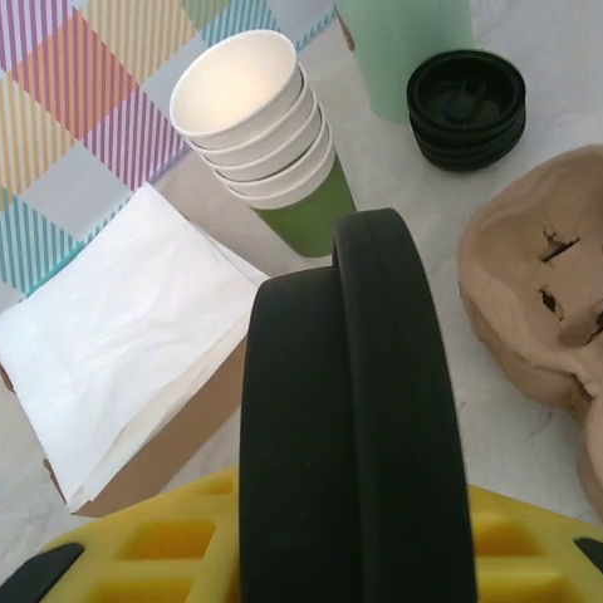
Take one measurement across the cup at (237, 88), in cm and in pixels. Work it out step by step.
Actual size ~ 8.3 cm
Endpoints: (173, 121), (295, 60)
Apparent size = sqrt((295 - 173)**2 + (121 - 60)**2) = 136 px
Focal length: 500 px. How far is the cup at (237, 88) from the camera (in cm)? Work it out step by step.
Depth = focal length * actual size / apparent size = 500 * 8.3 / 136 = 30.5 cm
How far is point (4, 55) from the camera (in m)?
0.443
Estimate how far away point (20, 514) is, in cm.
42.4
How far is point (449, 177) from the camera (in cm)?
42.2
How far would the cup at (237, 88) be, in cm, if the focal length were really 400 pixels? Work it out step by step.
Depth = focal length * actual size / apparent size = 400 * 8.3 / 136 = 24.4 cm
